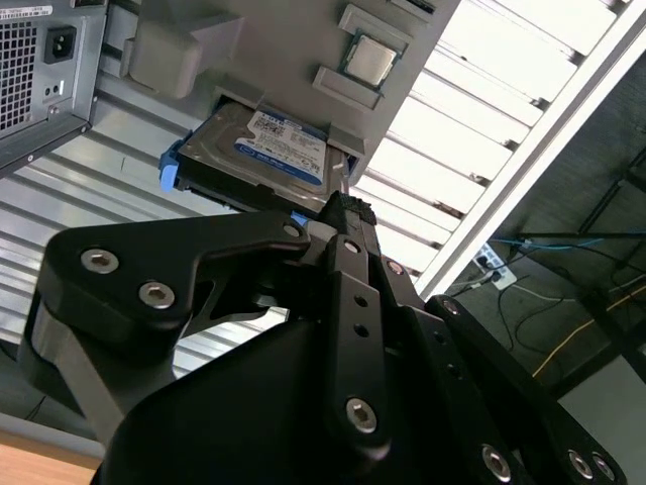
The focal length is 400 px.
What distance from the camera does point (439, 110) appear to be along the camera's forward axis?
0.344 meters

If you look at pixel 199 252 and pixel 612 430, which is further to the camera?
pixel 612 430

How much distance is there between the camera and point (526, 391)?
0.303 ft

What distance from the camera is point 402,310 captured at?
10.2cm

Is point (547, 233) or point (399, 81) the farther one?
point (547, 233)

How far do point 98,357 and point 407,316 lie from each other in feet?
0.220

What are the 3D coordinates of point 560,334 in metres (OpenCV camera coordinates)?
(0.942, 0.371, 1.561)

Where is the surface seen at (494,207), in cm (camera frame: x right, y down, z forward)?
(16.9, -3.2, 39.1)

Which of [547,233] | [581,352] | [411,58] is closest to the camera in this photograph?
[411,58]

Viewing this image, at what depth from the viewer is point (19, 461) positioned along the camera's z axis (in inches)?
49.40

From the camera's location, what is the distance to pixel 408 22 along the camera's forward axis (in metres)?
0.299

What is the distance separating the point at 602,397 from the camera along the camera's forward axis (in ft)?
5.133

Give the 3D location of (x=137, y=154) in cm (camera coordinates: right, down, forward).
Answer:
(-17.3, -8.2, 37.6)

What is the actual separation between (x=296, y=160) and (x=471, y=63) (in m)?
0.176

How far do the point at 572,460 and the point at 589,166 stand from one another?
4.555 ft

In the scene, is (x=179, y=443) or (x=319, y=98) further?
(x=319, y=98)

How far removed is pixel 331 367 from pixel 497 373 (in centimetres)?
5.0

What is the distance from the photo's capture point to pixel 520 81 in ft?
1.079

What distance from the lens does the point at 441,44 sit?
317 mm

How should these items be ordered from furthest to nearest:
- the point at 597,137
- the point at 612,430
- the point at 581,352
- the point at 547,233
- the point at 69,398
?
the point at 581,352 > the point at 612,430 > the point at 547,233 > the point at 597,137 > the point at 69,398

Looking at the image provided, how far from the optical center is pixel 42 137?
303mm

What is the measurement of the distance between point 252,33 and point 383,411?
1.039ft

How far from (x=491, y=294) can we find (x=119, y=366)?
1.572 metres
